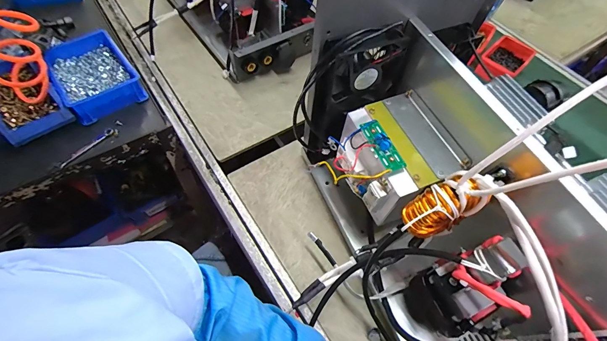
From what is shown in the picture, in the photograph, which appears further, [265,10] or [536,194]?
[265,10]

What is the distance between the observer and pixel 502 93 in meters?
0.457

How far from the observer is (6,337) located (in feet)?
0.540

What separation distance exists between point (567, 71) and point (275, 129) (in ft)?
2.836

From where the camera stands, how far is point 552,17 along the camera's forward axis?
1.056 metres

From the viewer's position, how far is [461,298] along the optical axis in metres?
0.418

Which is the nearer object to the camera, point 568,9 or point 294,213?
point 294,213

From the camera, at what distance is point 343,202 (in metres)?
0.615

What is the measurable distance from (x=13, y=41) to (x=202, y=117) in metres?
0.342

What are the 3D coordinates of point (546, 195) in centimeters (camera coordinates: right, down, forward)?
(30.9, 3.2, 39.3)

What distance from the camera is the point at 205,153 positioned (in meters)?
0.647

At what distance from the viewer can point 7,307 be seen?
0.561 feet

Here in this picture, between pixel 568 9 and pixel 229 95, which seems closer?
pixel 229 95

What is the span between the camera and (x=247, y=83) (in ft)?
2.527

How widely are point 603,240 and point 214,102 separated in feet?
2.364

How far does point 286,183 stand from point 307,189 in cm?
4.5

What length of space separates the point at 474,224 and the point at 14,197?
2.758ft

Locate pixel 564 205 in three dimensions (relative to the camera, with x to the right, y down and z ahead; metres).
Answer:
(0.325, 0.044, 0.384)

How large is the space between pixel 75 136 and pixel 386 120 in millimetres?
626

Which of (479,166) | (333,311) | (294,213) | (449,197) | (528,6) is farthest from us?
(528,6)

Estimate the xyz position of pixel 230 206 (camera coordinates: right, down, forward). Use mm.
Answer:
(-144, 71, 608)

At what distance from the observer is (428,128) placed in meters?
0.485

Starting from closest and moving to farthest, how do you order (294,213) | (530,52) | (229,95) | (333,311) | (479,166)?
(479,166), (333,311), (294,213), (229,95), (530,52)
